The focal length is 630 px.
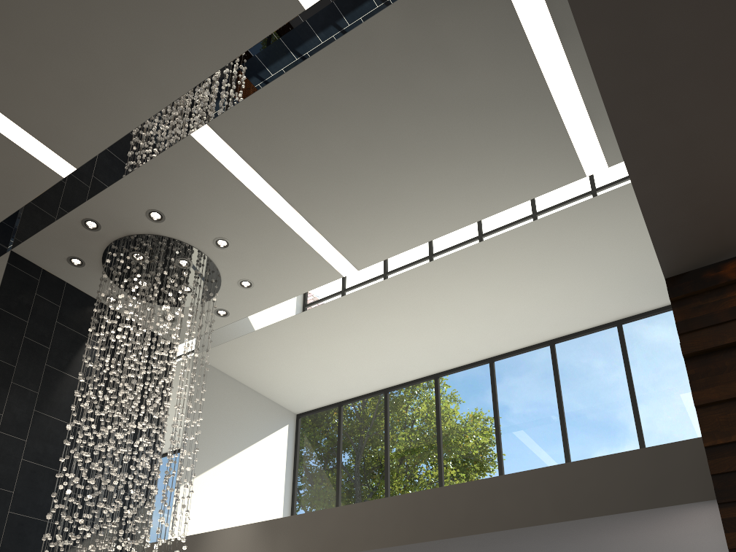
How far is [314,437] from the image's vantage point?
390 inches

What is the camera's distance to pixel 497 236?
22.6 ft

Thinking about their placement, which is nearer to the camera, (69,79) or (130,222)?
(69,79)

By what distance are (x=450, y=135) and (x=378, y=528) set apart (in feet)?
11.9

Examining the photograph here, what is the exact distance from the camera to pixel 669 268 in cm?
228

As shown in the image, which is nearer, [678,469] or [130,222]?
[678,469]

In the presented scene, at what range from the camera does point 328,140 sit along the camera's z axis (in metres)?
5.95

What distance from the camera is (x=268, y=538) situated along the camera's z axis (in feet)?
21.0

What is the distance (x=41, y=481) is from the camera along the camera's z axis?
20.5 feet

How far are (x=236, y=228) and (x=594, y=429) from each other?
4784 millimetres

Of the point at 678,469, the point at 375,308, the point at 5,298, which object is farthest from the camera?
the point at 375,308

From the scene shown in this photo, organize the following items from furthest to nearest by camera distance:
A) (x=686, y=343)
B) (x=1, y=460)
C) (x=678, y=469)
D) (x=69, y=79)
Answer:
(x=1, y=460) → (x=69, y=79) → (x=678, y=469) → (x=686, y=343)

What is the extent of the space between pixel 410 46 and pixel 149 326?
3.75 meters

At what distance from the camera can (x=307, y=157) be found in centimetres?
610

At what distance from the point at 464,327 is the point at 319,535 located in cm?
344

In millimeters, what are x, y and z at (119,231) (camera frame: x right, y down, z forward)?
(-2595, -441, 6876)

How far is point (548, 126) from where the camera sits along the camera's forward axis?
5.82m

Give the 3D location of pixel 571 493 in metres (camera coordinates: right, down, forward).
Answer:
(1.68, 1.76, 4.92)

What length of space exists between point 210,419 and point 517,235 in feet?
15.8

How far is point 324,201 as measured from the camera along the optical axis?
6.52 m

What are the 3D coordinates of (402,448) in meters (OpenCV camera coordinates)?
(0.50, 2.47, 8.86)

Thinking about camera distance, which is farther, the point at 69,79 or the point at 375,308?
the point at 375,308

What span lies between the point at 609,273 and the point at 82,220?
18.8 ft
